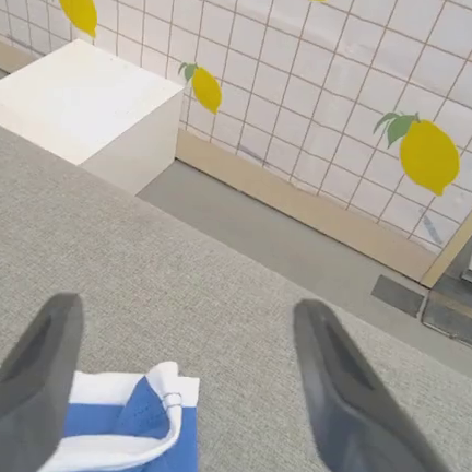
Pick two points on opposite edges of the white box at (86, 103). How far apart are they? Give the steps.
Actual span ≈ 27.2 cm
Edges: (20, 69), (174, 149)
Span in pixels = √((174 − 20)² + (149 − 69)²) = 174 px
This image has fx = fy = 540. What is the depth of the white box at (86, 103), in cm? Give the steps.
Distance = focal length × actual span ÷ span in pixels = 540 × 27.2 ÷ 174 = 84.4 cm
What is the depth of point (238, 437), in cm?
25.3
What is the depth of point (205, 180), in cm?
92.8
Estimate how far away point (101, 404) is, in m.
0.253
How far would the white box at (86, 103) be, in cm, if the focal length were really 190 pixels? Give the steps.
Distance = focal length × actual span ÷ span in pixels = 190 × 27.2 ÷ 174 = 29.7 cm
